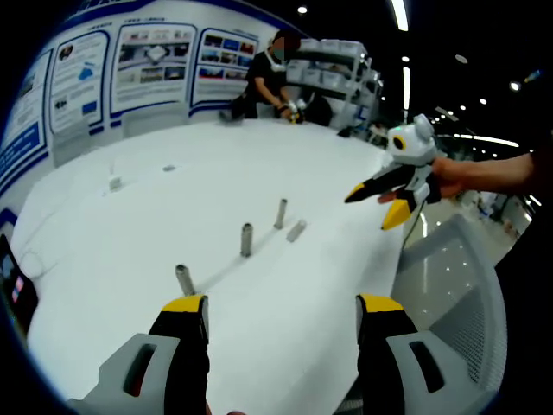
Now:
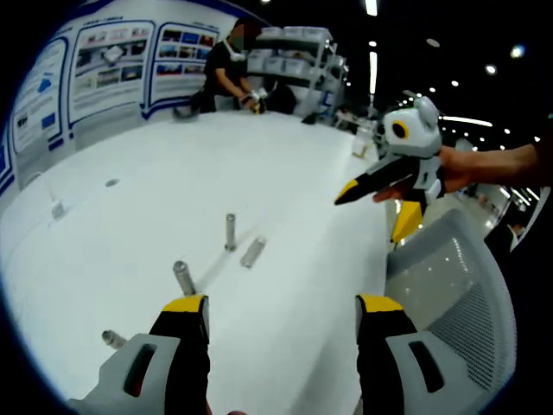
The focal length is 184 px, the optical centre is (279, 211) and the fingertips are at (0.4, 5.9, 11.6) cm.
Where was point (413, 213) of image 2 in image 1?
[400, 208]
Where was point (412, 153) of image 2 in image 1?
[409, 162]
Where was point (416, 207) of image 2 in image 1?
[404, 203]
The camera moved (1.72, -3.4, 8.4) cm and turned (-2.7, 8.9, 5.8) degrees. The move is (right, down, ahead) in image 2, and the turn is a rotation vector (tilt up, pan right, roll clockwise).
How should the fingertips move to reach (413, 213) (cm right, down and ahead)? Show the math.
Match in image 1: (400, 208)
Lens distortion: too large to triangulate
Estimated depth ~ 14.5 cm
Right of the camera ~ 13.1 cm
Down from the camera ~ 0.1 cm
From the fingertips = (right, down, depth) - fingertips = (13.1, 0.1, 14.5) - (0.4, 5.9, 11.6) = (12.7, -5.8, 2.9) cm
Is that point where the fingertips would close? no
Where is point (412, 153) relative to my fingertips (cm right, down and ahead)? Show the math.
Match in image 1: (409, 162)
Lens distortion: too large to triangulate
Estimated depth ~ 19.0 cm
Right of the camera ~ 17.9 cm
Down from the camera ~ -7.8 cm
From the fingertips = (right, down, depth) - fingertips = (17.9, -7.8, 19.0) - (0.4, 5.9, 11.6) = (17.5, -13.7, 7.4) cm
Is that point where the fingertips would close? no
